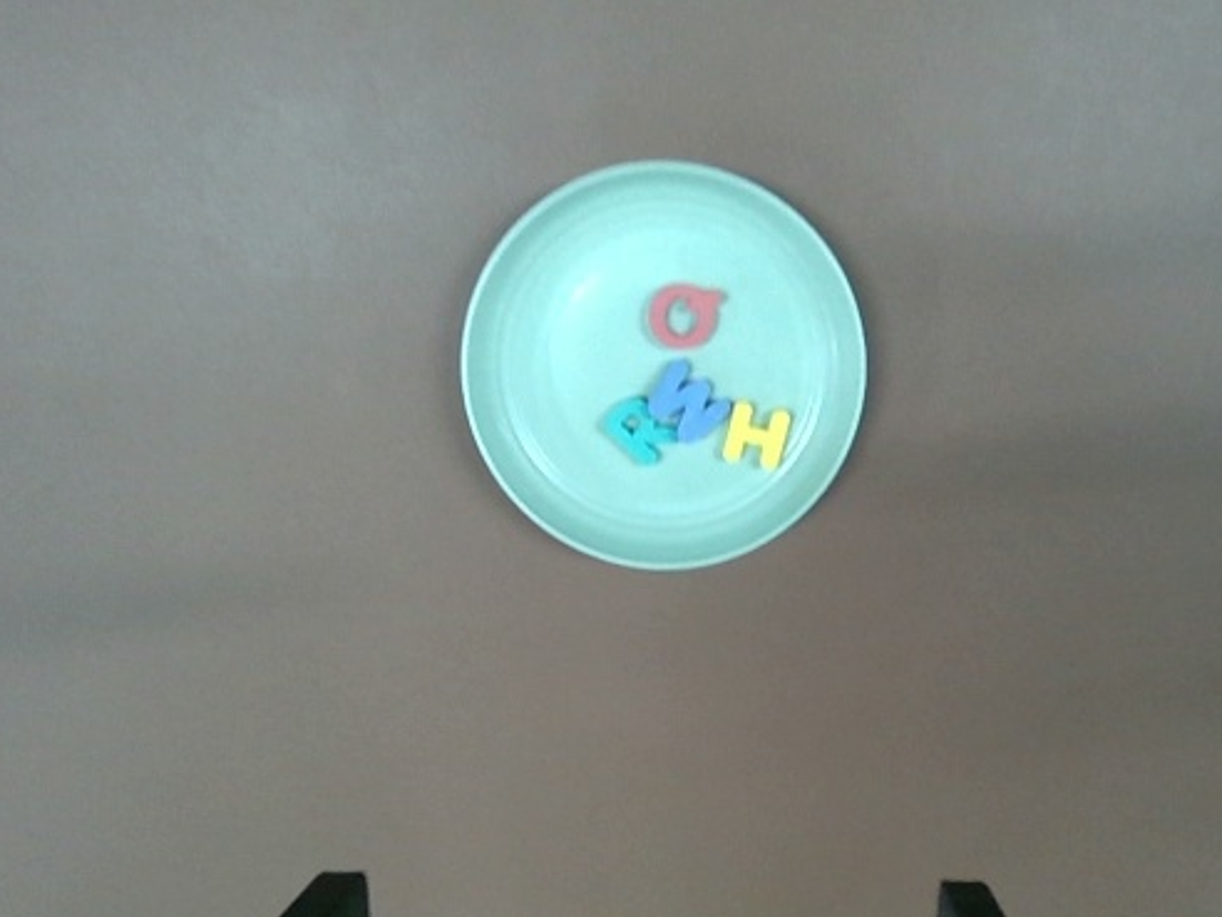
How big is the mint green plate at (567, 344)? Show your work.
Real span ≈ 20.0 cm
Edges: (664, 162), (664, 567)
Apparent span = 567 - 162 = 405 px
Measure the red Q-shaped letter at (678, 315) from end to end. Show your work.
Real span ≈ 3.5 cm
Edges: (649, 310), (717, 323)
Apparent span = √((717 - 649)² + (323 - 310)²) = 69 px
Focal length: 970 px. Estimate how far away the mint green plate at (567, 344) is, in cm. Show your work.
Distance = focal length · real span / apparent span = 970 · 20.0 / 405 = 47.9 cm
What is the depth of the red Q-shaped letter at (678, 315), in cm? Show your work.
Distance = focal length · real span / apparent span = 970 · 3.5 / 69 = 49.2 cm
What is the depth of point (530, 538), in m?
0.527
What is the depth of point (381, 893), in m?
0.602
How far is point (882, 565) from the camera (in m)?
0.545
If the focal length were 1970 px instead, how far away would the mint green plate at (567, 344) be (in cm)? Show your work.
Distance = focal length · real span / apparent span = 1970 · 20.0 / 405 = 97.3 cm
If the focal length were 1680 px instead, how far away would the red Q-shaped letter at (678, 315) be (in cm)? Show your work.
Distance = focal length · real span / apparent span = 1680 · 3.5 / 69 = 85.2 cm
